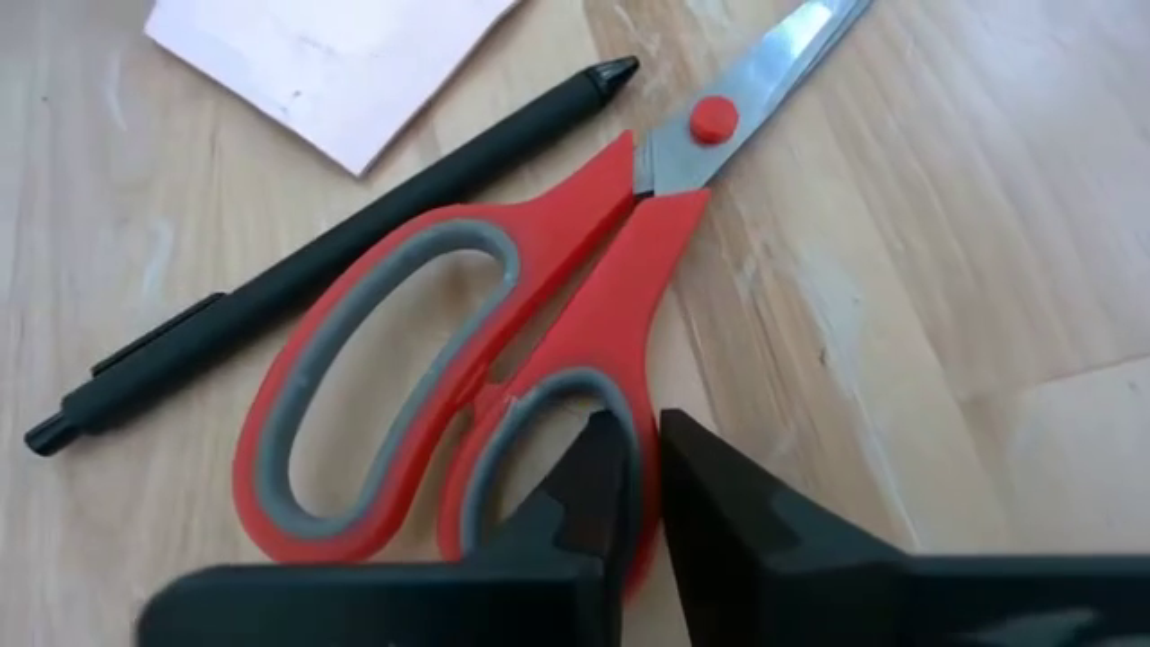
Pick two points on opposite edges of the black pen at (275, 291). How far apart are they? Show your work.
Real size ≈ 13.0 cm
Opposite edges: (28, 443), (634, 73)
Size in the image = √((634 − 28)² + (443 − 73)²) = 710 px
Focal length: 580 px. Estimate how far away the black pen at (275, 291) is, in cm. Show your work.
Depth = focal length × real size / size in the image = 580 × 13.0 / 710 = 10.6 cm
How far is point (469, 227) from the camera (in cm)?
9.9
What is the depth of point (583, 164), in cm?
11.2
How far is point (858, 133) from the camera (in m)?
0.111
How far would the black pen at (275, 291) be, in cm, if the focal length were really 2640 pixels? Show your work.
Depth = focal length × real size / size in the image = 2640 × 13.0 / 710 = 48.3 cm
